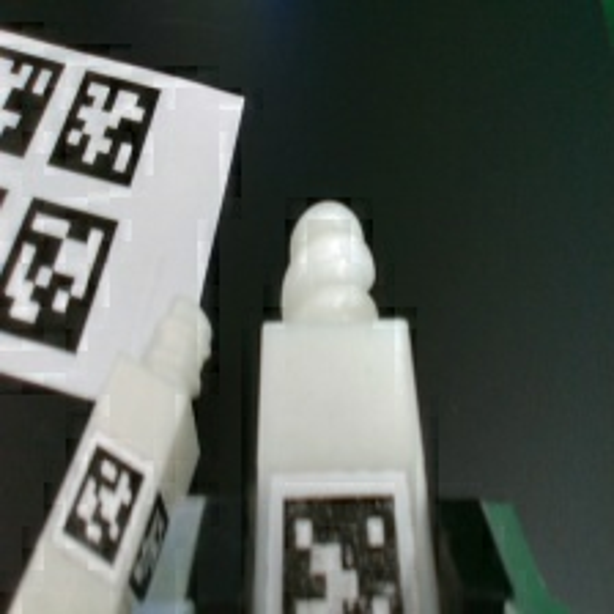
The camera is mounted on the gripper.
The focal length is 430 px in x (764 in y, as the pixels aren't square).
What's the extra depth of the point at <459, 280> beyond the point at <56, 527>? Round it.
About 9 cm.
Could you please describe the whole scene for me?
Two pale, blocky pieces with ridged, rounded tips reach in from the bottom of the view, each carrying black-and-white square markers. A white sheet printed with similar markers lies at the left on a dark surface. Some green shows near the edges of the picture.
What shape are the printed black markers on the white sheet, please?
Square
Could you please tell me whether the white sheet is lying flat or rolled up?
The white sheet is lying flat.
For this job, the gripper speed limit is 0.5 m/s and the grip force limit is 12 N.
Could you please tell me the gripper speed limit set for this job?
The gripper speed limit is 0.5 m/s.
